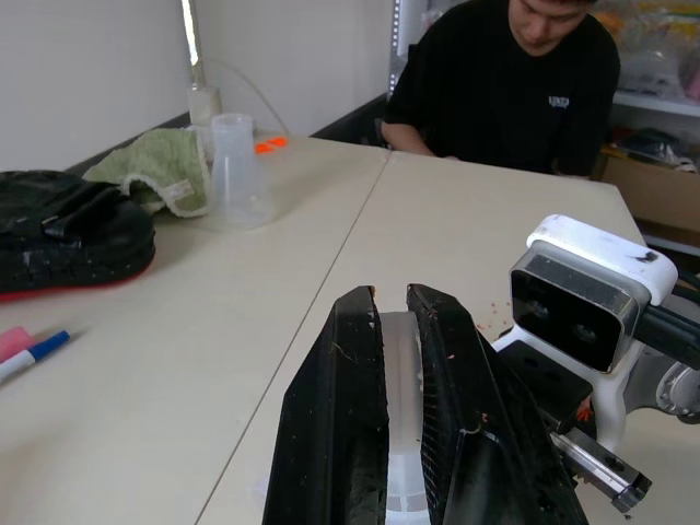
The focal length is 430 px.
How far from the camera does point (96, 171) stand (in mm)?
599

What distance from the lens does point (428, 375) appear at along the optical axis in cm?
7.6

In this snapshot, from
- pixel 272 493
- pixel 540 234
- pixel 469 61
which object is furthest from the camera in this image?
pixel 469 61

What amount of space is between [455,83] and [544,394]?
962mm

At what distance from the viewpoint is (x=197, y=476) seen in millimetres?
295

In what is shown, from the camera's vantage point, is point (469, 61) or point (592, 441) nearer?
point (592, 441)

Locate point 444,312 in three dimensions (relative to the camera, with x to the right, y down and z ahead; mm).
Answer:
(18, 9, 82)

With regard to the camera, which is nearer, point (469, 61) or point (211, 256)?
point (211, 256)

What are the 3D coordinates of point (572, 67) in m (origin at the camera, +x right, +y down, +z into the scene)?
(0.485, -0.432, 0.921)

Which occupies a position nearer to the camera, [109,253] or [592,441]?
[592,441]

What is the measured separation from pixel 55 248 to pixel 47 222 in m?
0.026

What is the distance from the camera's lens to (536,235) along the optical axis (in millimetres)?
152

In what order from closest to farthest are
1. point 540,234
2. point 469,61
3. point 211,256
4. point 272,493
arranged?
point 272,493 < point 540,234 < point 211,256 < point 469,61

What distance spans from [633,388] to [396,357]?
19.0 cm

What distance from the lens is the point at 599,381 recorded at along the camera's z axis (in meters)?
0.177

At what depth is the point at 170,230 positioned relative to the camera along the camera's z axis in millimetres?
536

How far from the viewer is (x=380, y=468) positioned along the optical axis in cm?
6.1

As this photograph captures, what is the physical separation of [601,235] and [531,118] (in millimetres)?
963

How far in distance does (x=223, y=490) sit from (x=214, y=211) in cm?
34.8

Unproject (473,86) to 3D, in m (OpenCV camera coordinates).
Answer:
(0.284, -0.410, 0.977)

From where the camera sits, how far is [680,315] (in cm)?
14.0

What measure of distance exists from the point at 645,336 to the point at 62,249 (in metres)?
0.451

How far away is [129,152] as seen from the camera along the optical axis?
57.8 centimetres
